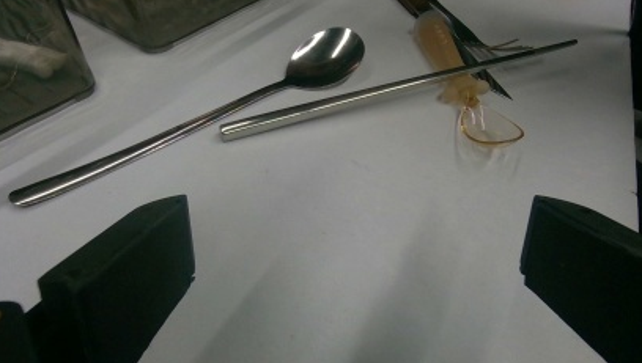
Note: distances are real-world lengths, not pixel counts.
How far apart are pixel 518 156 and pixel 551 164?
0.019 metres

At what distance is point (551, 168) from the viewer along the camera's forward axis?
0.184m

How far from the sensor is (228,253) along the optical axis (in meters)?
0.132

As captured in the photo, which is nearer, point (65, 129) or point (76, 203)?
point (76, 203)

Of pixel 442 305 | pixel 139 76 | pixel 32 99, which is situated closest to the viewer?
pixel 442 305

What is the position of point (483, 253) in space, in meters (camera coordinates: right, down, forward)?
(0.070, 0.031, 0.146)

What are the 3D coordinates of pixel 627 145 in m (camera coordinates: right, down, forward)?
(0.187, -0.022, 0.205)

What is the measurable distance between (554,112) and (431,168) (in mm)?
111

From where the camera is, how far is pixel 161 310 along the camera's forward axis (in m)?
0.071

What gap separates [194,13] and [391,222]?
6.66 inches

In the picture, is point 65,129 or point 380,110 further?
point 380,110

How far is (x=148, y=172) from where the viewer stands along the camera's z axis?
0.490ft

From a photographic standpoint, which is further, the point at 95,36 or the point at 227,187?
the point at 95,36

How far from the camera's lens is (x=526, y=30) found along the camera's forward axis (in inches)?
11.14

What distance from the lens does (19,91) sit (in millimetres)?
146

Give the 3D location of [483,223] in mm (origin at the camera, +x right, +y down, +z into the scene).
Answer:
(75, 20, 155)

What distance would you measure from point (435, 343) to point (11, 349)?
0.117 metres

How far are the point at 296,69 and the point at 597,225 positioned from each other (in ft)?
0.540

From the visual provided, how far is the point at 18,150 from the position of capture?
0.484ft

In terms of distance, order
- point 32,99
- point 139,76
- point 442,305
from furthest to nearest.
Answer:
1. point 139,76
2. point 32,99
3. point 442,305

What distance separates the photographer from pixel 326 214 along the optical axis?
14.8 cm

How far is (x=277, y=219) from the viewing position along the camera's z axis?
0.143 m

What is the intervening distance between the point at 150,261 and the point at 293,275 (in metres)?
0.069
